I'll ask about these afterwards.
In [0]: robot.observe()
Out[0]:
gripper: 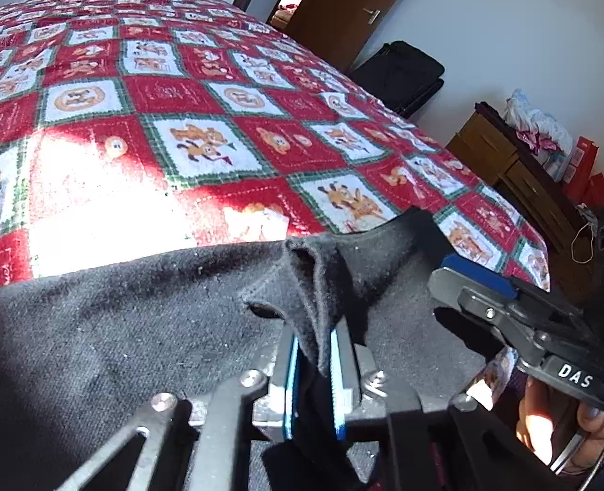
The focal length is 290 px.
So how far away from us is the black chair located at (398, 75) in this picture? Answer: It's 177.7 cm away.
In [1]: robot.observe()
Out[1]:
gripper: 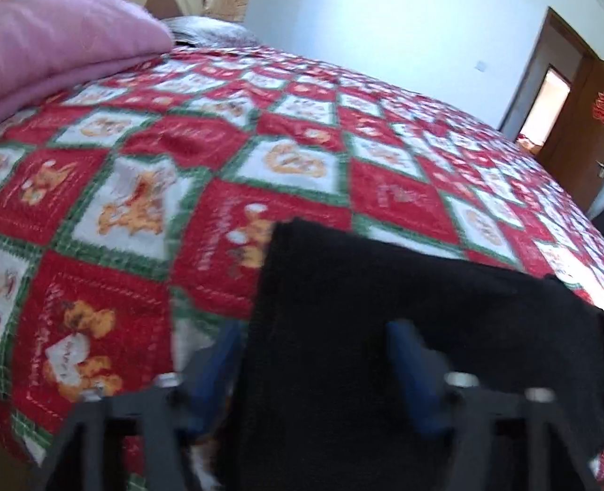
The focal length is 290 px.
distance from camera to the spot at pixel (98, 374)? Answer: About 9.7 cm.
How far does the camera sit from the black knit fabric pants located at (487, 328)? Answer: Roughly 13.0 cm.
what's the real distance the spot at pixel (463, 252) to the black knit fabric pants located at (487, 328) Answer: Approximately 8.3 cm.
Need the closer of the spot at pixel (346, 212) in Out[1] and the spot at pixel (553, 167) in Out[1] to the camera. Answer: The spot at pixel (346, 212) in Out[1] is closer to the camera.
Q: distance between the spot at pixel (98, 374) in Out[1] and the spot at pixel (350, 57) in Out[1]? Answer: Estimated: 242.1 cm.
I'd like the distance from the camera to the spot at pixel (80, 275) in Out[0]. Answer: Estimated at 9.9 cm.
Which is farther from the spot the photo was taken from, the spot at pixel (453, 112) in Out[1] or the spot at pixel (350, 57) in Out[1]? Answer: My answer is the spot at pixel (350, 57) in Out[1].
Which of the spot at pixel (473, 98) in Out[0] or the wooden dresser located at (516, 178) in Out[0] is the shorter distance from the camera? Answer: The wooden dresser located at (516, 178) in Out[0] is nearer the lens.
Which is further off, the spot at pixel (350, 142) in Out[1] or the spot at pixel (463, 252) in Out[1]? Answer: The spot at pixel (350, 142) in Out[1] sits farther back.
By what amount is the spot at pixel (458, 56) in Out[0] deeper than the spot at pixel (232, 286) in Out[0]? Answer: Roughly 140.3 cm farther from the camera.
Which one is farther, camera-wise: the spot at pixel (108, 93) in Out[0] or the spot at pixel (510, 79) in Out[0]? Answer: The farther one is the spot at pixel (510, 79) in Out[0].
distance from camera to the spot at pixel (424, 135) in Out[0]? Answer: Looks like 53.3 cm.
